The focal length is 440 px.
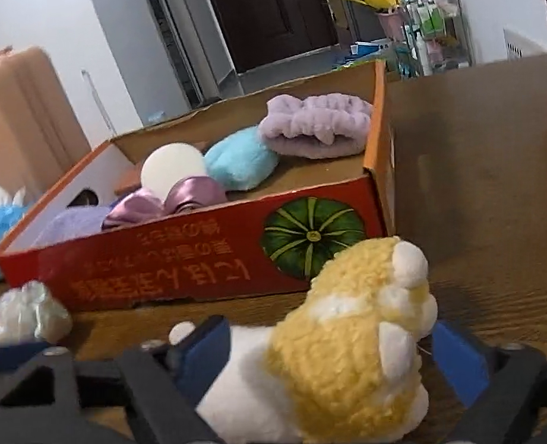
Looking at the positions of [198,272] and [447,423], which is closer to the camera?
[447,423]

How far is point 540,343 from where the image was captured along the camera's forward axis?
17.0 centimetres

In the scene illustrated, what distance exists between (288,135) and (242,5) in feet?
14.737

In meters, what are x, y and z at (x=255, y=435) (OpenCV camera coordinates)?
(-0.009, 0.084, 0.160)

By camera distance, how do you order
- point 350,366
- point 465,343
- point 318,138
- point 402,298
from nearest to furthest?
1. point 465,343
2. point 350,366
3. point 402,298
4. point 318,138

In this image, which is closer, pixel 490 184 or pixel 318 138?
pixel 490 184

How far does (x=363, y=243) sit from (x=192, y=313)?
0.138 meters

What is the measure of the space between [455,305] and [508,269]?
38 millimetres

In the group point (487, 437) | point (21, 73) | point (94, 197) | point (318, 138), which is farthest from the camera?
point (21, 73)

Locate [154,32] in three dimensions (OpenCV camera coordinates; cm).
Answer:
(-97.3, -146.5, 316.7)

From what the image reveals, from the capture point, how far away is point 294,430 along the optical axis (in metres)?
0.151

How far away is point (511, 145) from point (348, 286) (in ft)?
0.763

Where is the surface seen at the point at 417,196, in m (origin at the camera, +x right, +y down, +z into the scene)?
(0.102, -0.019, 0.304)

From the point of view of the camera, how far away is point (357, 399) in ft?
0.459

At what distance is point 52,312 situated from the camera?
0.294 metres

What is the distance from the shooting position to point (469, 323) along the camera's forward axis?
0.648ft

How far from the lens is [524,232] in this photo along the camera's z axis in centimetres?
23.1

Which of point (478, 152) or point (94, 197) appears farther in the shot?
point (94, 197)

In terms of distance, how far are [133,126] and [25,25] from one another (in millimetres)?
1108

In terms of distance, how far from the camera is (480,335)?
0.189m

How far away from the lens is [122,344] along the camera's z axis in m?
0.283

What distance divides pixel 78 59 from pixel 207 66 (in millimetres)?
1609

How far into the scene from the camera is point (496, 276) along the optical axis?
0.215 m
